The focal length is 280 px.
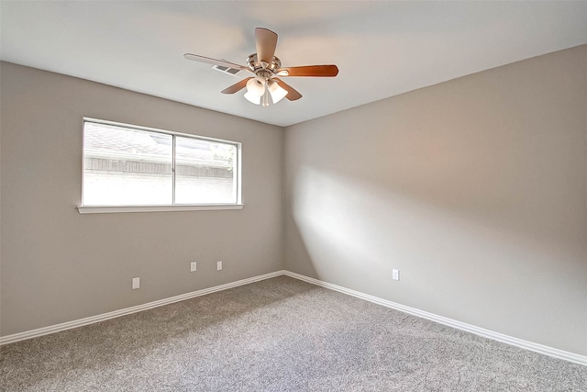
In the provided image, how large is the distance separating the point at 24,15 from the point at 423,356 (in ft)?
12.2

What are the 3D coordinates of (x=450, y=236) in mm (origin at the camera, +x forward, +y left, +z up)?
(2758, -1559, -400)

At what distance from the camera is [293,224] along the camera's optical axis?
4391 mm

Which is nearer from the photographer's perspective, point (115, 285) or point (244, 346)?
point (244, 346)

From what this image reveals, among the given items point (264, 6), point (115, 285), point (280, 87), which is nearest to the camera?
point (264, 6)

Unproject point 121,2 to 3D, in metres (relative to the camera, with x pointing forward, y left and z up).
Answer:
(1.69, 1.04, 1.17)

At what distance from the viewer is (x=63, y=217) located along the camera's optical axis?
2.63 m

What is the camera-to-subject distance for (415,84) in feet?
9.43

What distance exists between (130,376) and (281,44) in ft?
8.69

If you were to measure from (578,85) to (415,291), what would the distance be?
2243 millimetres

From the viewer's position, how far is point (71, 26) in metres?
1.91

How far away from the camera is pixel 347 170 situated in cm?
366

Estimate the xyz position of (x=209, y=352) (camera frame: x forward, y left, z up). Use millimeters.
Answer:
(2260, 682, -1267)

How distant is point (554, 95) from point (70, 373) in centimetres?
422

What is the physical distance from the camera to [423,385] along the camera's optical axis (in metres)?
1.87

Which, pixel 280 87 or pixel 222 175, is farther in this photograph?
pixel 222 175

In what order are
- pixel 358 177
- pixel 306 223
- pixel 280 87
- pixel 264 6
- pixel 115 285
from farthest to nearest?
pixel 306 223 → pixel 358 177 → pixel 115 285 → pixel 280 87 → pixel 264 6

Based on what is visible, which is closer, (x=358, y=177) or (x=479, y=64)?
(x=479, y=64)

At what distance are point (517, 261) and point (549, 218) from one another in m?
0.43

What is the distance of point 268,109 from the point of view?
12.0 ft

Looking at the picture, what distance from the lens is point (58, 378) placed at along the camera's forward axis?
1.93 m

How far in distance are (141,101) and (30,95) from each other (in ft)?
3.02

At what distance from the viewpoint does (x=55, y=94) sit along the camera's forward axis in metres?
2.60
